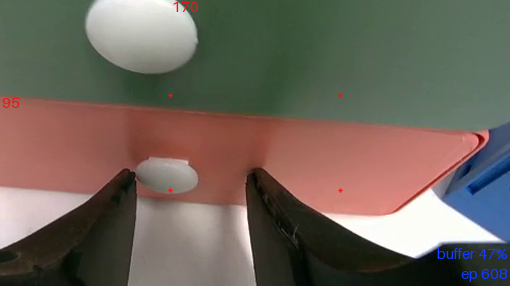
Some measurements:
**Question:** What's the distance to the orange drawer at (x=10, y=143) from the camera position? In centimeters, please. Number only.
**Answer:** 13.9

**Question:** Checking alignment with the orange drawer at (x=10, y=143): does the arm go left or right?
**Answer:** left

